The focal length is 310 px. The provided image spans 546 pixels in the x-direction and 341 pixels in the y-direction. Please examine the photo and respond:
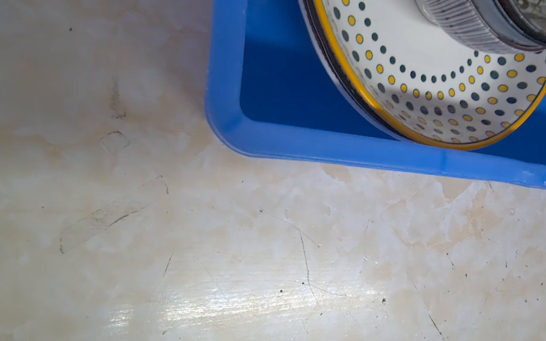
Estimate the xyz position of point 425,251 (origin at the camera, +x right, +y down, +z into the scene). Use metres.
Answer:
(0.135, 0.066, 0.256)

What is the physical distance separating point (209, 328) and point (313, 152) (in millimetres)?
157

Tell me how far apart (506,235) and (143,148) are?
323mm

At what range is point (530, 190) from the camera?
0.920 ft

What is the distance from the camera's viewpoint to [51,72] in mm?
194

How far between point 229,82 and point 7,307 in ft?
0.62

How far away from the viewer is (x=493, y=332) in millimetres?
279

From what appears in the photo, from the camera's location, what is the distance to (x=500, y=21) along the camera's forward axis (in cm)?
13.7

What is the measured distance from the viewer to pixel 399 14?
19.8 cm

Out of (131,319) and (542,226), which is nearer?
(131,319)

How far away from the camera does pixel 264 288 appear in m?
0.23

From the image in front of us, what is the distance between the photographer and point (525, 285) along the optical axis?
0.29 m

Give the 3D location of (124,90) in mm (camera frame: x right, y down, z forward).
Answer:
(-87, -44, 202)

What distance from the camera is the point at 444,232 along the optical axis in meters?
0.26

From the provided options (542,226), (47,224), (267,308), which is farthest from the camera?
(542,226)

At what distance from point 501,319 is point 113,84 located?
383 millimetres

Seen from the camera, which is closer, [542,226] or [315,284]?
[315,284]

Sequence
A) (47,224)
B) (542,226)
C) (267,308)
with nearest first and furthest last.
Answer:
(47,224) < (267,308) < (542,226)

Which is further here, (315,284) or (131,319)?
(315,284)

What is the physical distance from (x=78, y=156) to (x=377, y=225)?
8.30 inches

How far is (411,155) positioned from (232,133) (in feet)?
0.26

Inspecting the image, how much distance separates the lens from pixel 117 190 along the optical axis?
0.20 m

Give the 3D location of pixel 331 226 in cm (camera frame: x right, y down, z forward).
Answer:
(4.7, 4.1, 23.5)
